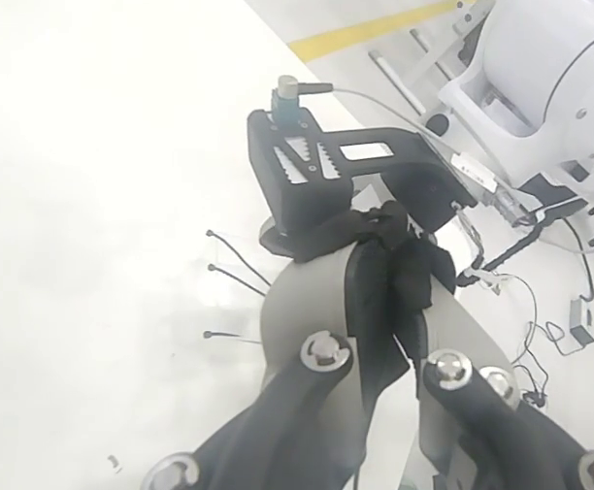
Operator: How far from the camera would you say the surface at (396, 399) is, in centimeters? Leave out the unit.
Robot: 44.0
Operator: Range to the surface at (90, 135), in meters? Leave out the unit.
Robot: 0.426
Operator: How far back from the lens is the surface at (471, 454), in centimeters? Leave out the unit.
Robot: 7.5
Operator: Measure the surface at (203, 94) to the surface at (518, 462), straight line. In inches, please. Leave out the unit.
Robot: 20.3
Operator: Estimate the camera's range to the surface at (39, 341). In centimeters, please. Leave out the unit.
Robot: 32.9
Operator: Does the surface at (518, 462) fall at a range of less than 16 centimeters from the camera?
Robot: Yes
